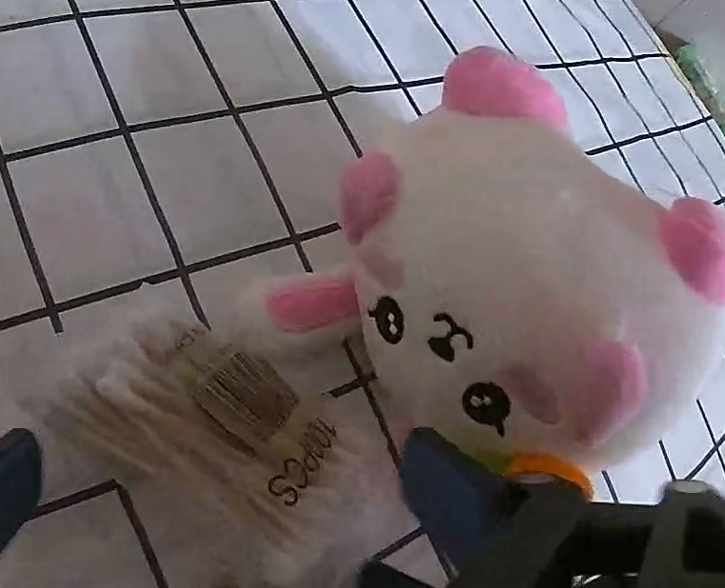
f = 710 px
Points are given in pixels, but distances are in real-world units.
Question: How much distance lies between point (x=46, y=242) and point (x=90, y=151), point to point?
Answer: 0.033 m

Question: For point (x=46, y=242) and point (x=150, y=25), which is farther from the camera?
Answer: Point (x=150, y=25)

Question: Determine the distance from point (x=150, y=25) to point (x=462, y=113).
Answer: 0.112 m

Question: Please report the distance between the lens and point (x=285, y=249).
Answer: 0.212 m

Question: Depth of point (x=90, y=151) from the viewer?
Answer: 0.192 m

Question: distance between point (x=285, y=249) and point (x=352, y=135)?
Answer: 0.056 m

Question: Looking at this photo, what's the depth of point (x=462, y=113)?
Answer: 0.182 m

